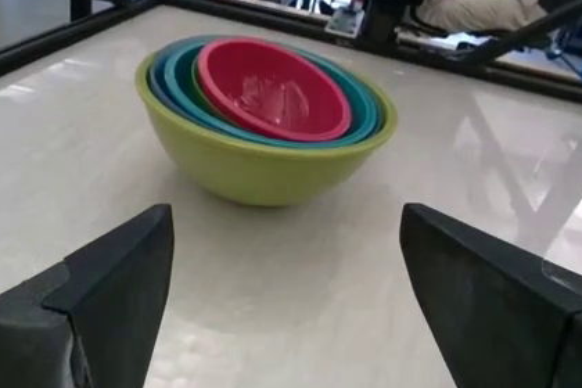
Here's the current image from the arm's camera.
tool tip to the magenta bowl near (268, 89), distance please Approximately 26.5 centimeters
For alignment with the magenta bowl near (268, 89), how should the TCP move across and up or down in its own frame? Right 0.6 centimeters / down 2.4 centimeters
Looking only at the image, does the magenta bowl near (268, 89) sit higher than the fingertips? Yes
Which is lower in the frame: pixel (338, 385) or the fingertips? Pixel (338, 385)
